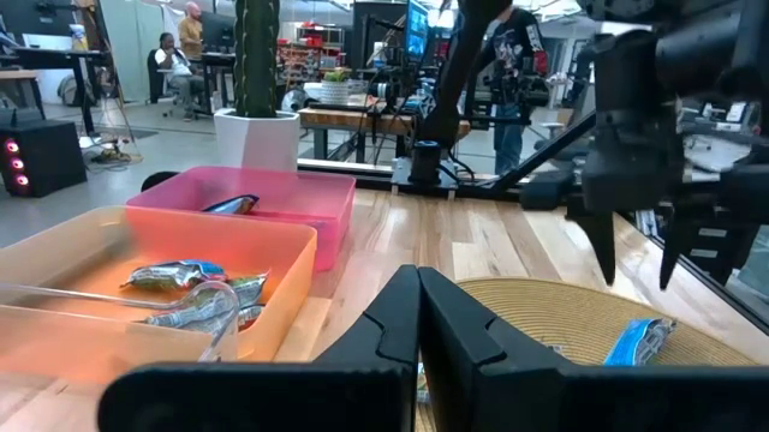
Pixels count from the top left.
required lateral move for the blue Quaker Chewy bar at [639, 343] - right
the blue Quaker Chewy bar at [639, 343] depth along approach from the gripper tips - 193 mm
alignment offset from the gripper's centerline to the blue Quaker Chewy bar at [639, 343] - right: 216 mm, down: 168 mm
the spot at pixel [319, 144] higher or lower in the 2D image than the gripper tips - higher
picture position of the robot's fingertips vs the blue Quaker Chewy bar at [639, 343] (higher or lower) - higher
